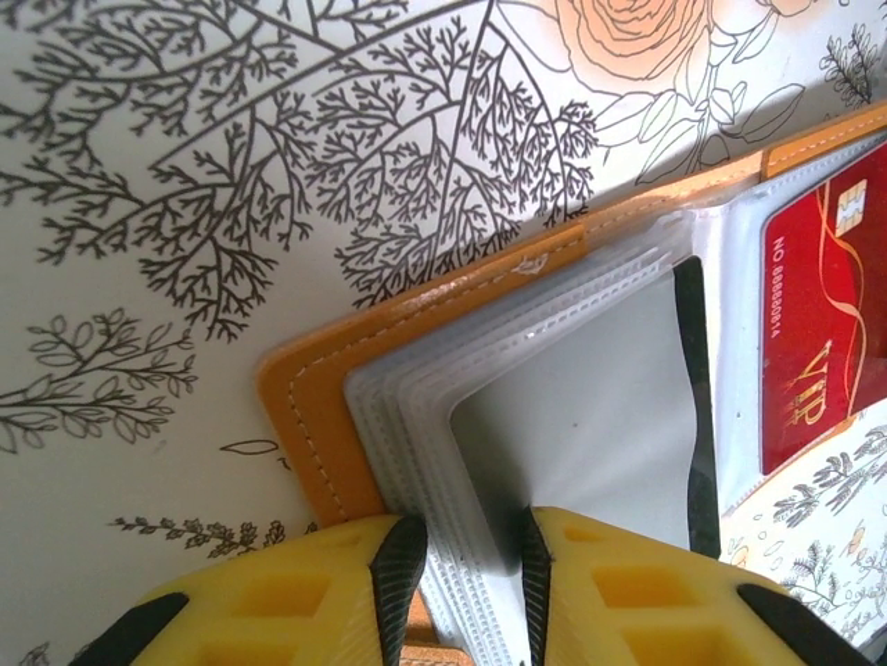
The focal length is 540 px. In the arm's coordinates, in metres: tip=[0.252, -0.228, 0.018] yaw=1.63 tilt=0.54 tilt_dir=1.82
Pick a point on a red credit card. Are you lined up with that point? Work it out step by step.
Red credit card: pixel (823, 339)
Spot straight below the gripper: (458, 531)
Offset right in the image ≈ 0.104 m
Offset up in the image ≈ 0.015 m
Image right, in the arm's axes = (cos(yaw), sin(yaw)) = (cos(1.63), sin(1.63)) = (-0.059, 0.998)
Image up, in the arm's axes = (-sin(yaw), cos(yaw)) = (-0.998, -0.059)
Move = offset right · image right + offset up · image up = 0.104 · (-0.059, 0.998) + 0.015 · (-0.998, -0.059) = (-0.021, 0.103) m
Target = tip + move = (0.252, -0.228) + (-0.021, 0.103) = (0.231, -0.125) m
Distance to move = √((-0.021)² + 0.103²) = 0.105 m
Lined up (within 0.02 m)? 0.105 ≥ 0.02, so no
